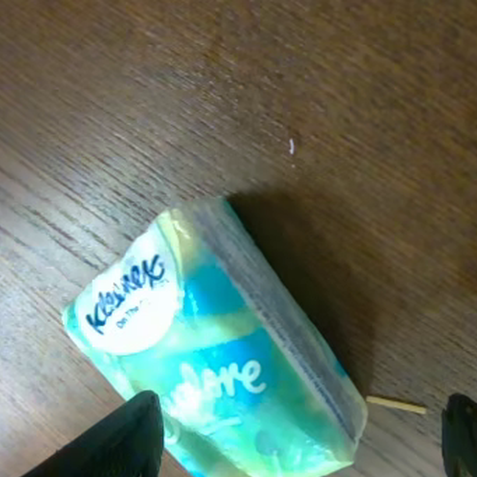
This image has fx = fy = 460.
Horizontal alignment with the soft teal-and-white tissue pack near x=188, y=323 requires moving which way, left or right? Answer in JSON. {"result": "left"}
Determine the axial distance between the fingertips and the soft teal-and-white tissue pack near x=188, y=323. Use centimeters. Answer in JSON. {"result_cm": 1.5}
